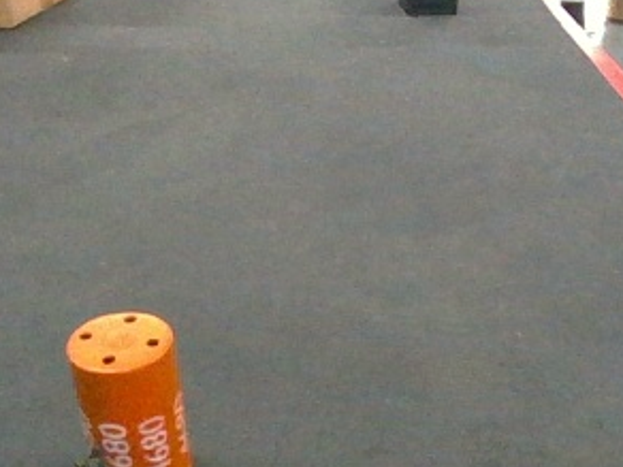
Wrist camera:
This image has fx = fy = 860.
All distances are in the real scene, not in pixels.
Please give distance of point (498,116) from point (331,26). Reply in plain English.

I'd say 41 cm.

what depth is point (551,436) at
Reply in plain English.

Depth: 43 cm.

Report the depth difference of point (331,26) with respect to point (498,116). Reply in plain English.

Estimated 33 cm.

ok so point (248,461) and point (254,3), which one is further away from the camera in this shot
Reply in plain English.

Point (254,3) is the farther one.

